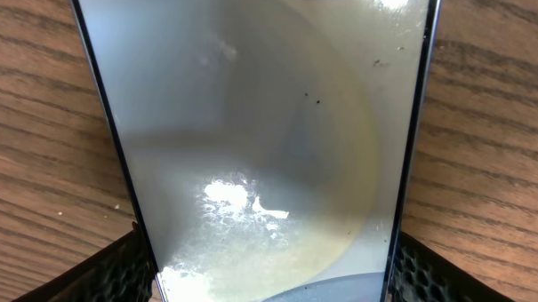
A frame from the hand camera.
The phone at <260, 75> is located 2.2 inches from the end effector's fingertips.
